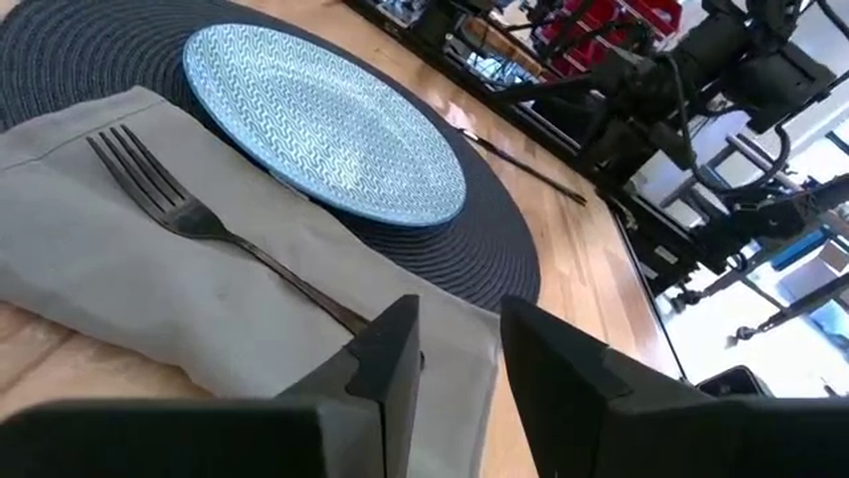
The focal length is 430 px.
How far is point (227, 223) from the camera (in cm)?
20.2
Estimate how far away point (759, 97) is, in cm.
43.8
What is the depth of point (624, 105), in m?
0.480
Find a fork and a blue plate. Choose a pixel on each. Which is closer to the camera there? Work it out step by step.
Fork: pixel (142, 177), depth ≈ 19.0 cm
Blue plate: pixel (320, 120), depth ≈ 31.1 cm
Comparison: 19.0 < 31.1
Closer: fork
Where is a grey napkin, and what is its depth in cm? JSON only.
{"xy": [166, 294], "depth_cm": 16.4}
